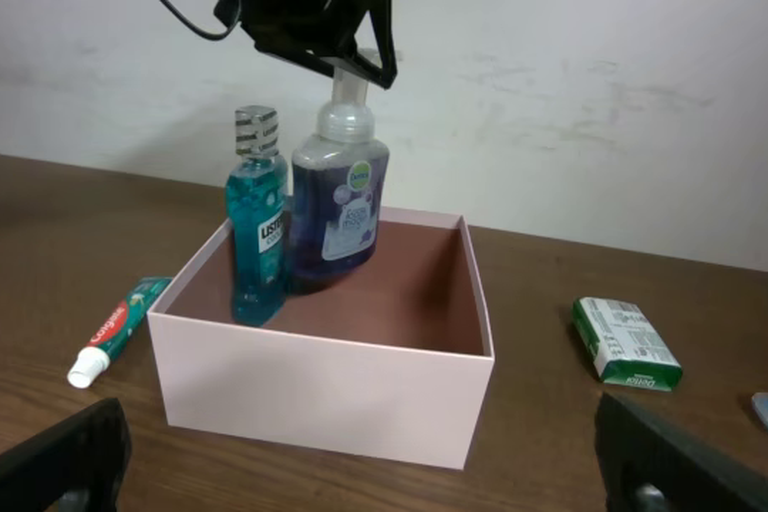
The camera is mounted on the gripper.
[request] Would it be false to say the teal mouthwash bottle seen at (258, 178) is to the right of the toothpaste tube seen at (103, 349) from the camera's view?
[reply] no
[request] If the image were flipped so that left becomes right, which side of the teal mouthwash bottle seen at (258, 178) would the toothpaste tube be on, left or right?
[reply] right
